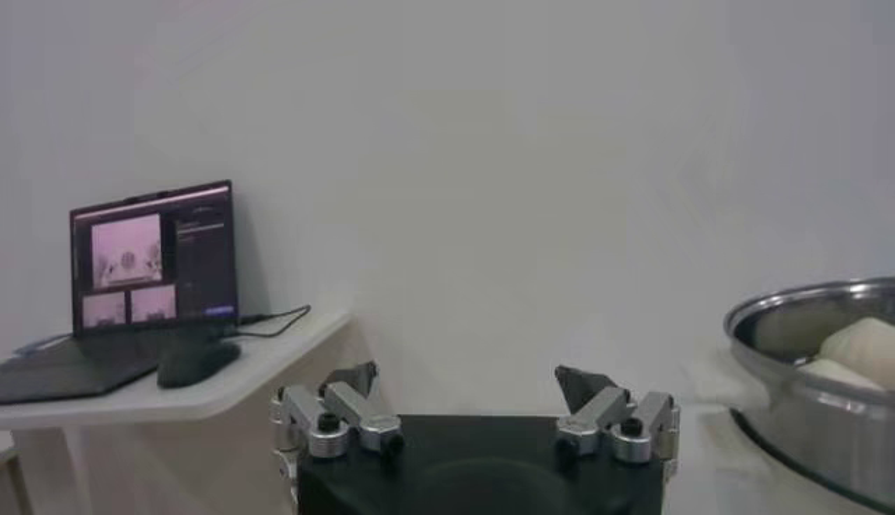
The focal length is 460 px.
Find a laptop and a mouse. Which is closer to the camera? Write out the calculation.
Laptop: pixel (154, 255), depth ≈ 81.1 cm
Mouse: pixel (190, 364), depth ≈ 52.9 cm
Depths: 52.9 < 81.1
Closer to the camera: mouse
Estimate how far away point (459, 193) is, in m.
0.731
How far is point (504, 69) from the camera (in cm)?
69.2
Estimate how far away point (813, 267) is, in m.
0.636
